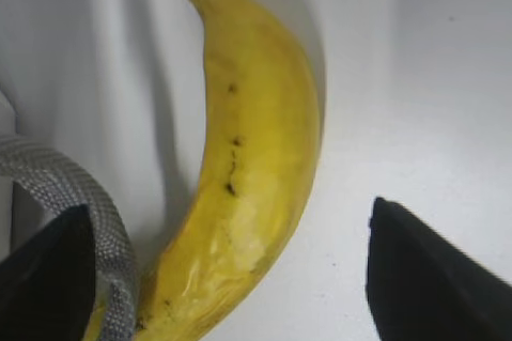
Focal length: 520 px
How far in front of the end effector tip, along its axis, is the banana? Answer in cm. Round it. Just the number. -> 5
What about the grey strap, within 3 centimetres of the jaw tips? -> no
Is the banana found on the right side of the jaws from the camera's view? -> yes
